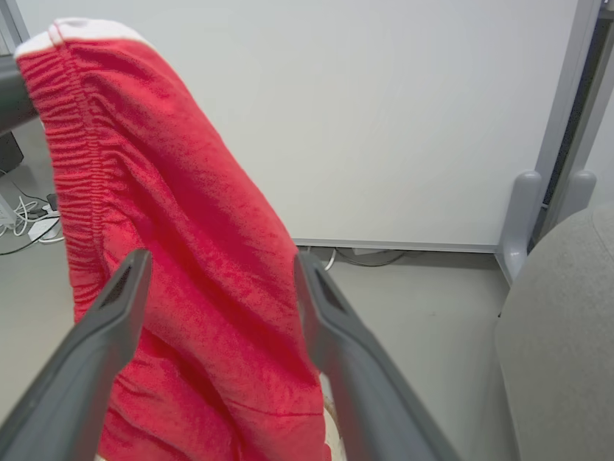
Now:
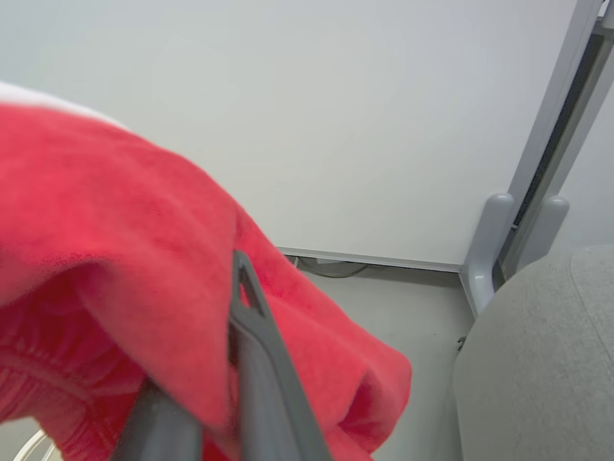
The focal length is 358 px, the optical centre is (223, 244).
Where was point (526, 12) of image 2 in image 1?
[535, 2]
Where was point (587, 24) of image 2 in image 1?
[592, 9]
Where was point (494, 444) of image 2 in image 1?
[536, 382]
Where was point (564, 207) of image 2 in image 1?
[591, 181]
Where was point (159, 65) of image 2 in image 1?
[202, 78]
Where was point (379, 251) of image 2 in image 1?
[414, 237]
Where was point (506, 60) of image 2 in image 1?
[521, 47]
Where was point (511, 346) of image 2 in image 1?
[544, 293]
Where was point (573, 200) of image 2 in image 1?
[598, 175]
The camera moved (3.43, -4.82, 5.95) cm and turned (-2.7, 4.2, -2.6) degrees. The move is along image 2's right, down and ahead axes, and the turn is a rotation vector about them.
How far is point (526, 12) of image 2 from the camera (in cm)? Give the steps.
In image 1: (535, 2)
Lens distortion: too large to triangulate
Depth by eye ≈ 42.4 cm
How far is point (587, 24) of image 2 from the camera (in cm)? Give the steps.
In image 1: (592, 9)
Lens distortion: too large to triangulate
Depth by eye ≈ 41.2 cm
